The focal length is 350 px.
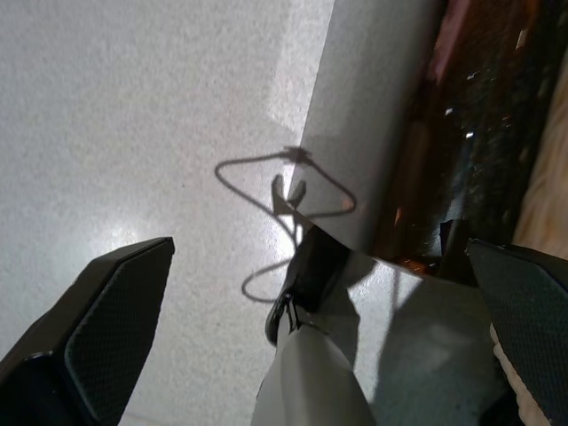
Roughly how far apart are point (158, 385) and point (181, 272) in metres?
0.182

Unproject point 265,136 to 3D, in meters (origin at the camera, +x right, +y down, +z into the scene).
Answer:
(-0.022, -0.112, 0.488)

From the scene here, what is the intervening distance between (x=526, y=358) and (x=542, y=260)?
0.024 meters

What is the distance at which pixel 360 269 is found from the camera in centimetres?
47.3

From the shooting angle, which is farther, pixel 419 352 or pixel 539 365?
pixel 419 352

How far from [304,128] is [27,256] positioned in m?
0.472

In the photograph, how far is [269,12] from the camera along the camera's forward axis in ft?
1.559

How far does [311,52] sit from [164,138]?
23.9cm

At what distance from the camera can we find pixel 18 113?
1.721 ft

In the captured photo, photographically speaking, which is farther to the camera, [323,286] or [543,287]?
[323,286]

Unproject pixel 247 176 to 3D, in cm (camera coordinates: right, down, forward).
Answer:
(-4.9, -5.7, 49.5)

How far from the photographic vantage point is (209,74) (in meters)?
0.490

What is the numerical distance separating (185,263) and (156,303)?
429 mm

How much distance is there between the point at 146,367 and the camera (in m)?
0.527

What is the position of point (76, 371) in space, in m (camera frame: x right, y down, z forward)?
(-0.037, 0.028, 0.063)

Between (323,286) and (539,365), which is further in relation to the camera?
(323,286)

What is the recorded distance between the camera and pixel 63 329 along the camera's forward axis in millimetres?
63

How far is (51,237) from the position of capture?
532mm

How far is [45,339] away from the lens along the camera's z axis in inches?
2.40

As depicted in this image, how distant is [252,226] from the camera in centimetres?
49.9

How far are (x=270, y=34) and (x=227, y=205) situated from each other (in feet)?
0.804
